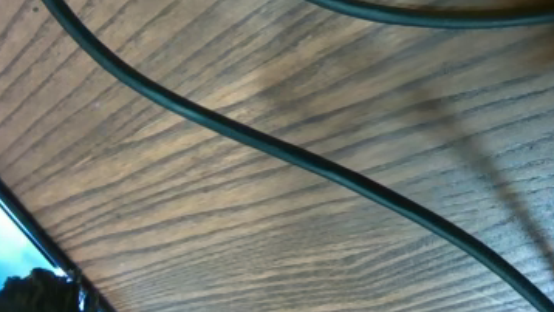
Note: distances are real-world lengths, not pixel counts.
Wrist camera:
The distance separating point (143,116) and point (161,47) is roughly 0.030 m.
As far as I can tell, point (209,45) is 0.161 m from the camera.
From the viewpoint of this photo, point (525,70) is 0.124 m away.
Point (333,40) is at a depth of 0.142 m.
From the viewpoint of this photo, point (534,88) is 0.125 m away.
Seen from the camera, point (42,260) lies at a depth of 0.246 m.
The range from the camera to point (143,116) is 0.187 m.
